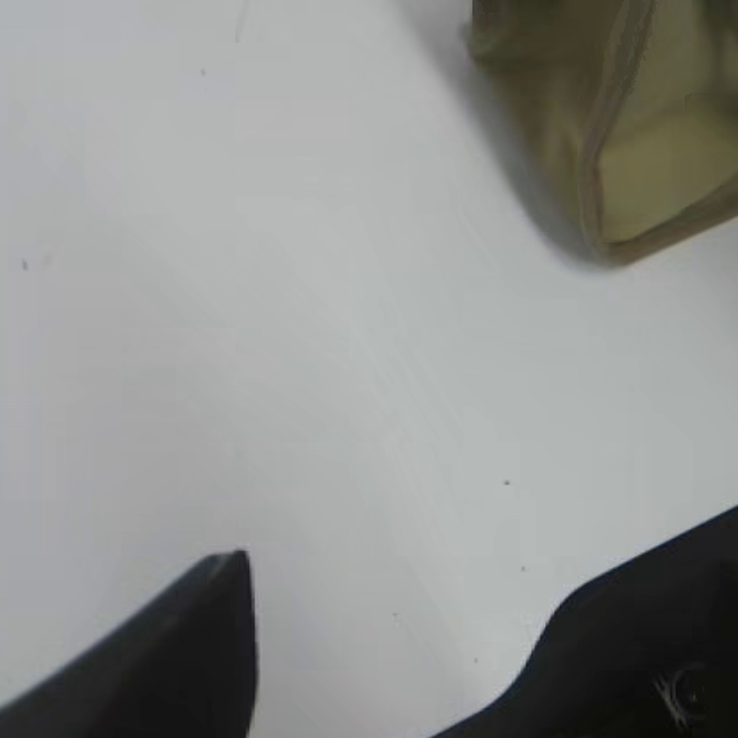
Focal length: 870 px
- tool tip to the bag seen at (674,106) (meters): 0.276
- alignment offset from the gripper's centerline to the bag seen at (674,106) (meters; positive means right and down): (0.078, -0.051)
